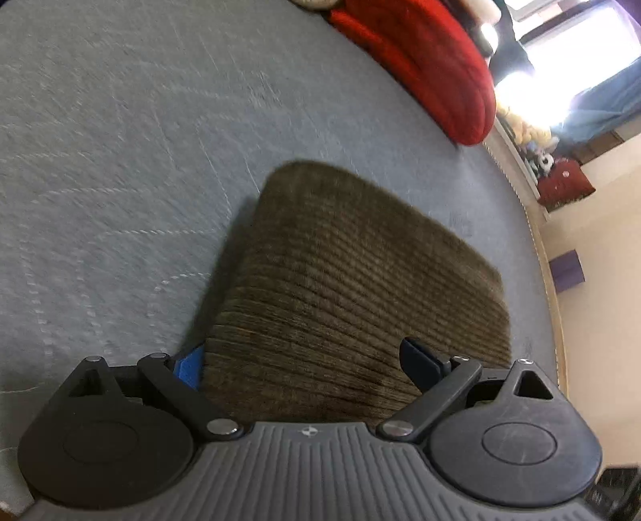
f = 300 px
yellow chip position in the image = no yellow chip in this image
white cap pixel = white cap not found
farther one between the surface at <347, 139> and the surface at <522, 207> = the surface at <522, 207>
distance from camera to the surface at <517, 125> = 130.3 cm
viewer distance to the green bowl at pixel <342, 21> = not in view
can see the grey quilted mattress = yes
